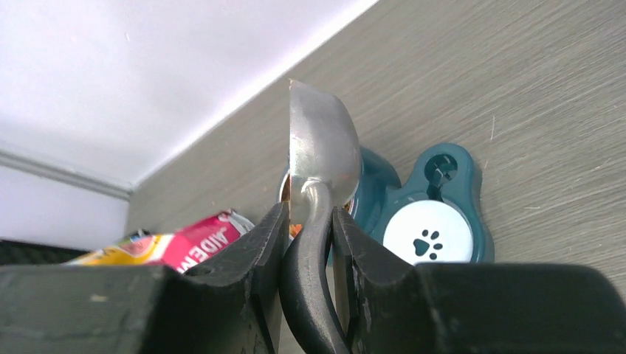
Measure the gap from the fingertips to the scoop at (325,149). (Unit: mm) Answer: About 36 mm
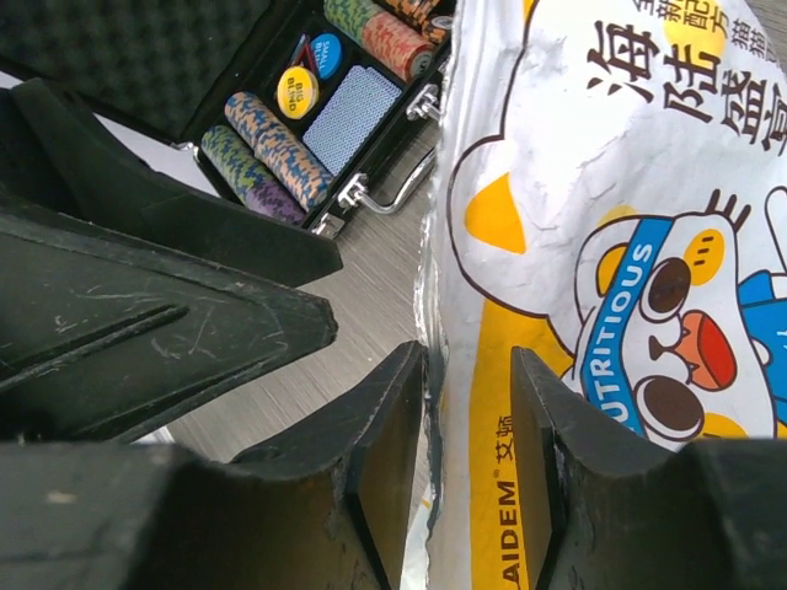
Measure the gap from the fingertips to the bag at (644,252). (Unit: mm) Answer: About 85 mm
